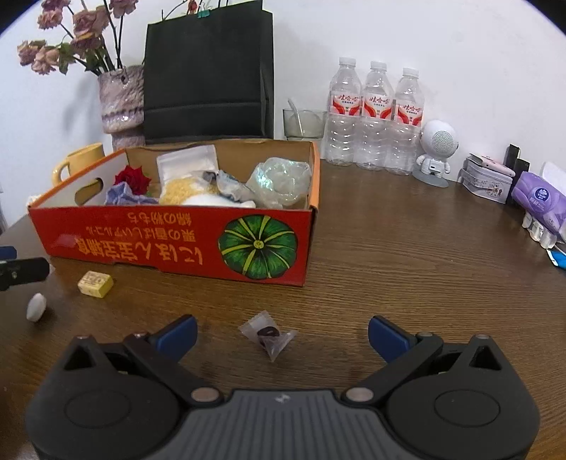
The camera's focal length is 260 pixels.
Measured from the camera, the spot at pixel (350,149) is 48.8 centimetres away.
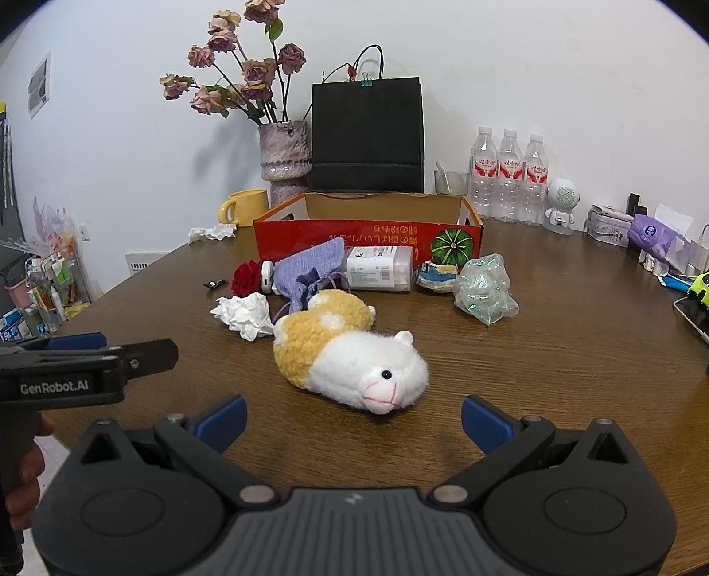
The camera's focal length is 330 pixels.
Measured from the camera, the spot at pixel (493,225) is 67.7 centimetres away.
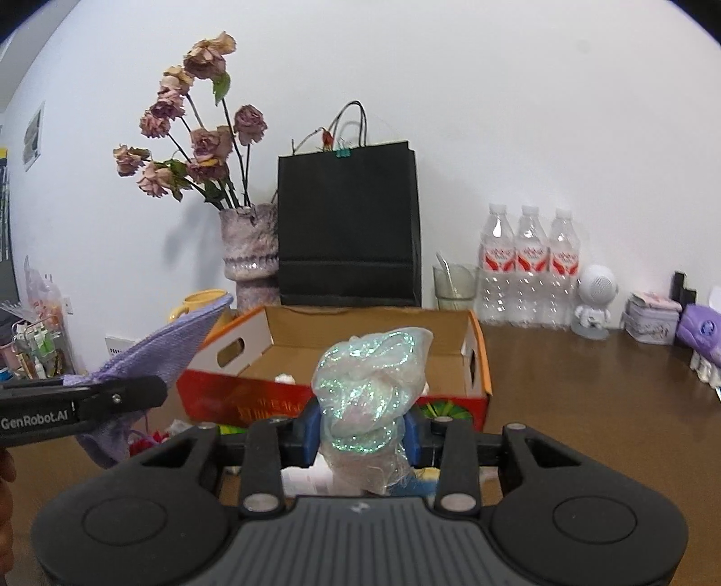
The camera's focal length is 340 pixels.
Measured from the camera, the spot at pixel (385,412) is 11.3 centimetres away.
